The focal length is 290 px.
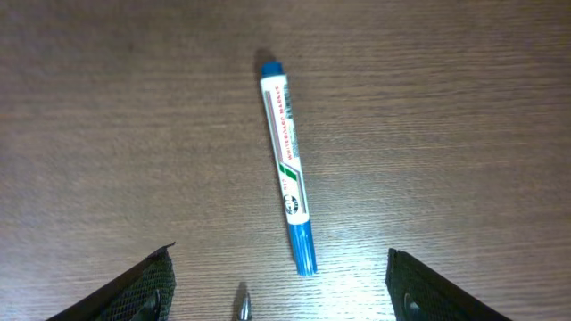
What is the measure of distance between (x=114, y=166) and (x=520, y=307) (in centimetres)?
32.7

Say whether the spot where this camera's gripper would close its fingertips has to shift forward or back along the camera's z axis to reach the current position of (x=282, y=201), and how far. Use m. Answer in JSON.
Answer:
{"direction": "forward", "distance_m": 0.105}

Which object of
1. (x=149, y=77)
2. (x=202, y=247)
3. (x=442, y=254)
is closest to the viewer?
(x=149, y=77)

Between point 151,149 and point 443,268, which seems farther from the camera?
point 443,268

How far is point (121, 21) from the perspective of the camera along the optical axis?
0.566 ft

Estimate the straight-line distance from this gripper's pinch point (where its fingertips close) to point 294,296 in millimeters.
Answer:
134

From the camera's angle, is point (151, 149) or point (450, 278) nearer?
point (151, 149)

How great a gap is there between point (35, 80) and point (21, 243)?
10.5 centimetres

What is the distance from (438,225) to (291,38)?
170 millimetres

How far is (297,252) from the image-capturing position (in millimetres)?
193

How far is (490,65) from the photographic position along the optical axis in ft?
0.655

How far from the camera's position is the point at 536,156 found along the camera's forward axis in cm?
21.4

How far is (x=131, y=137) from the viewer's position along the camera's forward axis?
18.3 cm

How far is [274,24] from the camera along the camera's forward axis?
18.1cm

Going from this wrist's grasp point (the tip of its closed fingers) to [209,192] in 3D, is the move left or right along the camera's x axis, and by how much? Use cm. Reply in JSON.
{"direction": "left", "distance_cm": 4.9}

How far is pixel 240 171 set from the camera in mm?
194

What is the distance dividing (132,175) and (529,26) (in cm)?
28.7

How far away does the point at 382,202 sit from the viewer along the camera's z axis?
0.207 m

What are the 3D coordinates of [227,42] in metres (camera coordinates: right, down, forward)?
(-0.035, -0.073, 0.180)

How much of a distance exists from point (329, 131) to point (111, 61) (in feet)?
0.472

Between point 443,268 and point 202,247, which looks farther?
point 443,268

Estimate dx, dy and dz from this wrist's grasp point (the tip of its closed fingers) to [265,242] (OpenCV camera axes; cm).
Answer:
(-1.2, 2.3, 10.8)

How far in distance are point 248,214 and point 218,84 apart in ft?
0.290

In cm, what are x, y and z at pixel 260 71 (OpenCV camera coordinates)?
(-1.4, -5.6, 18.5)

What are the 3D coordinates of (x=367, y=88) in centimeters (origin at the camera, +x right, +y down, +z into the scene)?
(5.6, -4.8, 19.4)

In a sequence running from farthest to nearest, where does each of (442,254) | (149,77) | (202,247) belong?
(442,254), (202,247), (149,77)

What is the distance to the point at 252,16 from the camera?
0.589ft
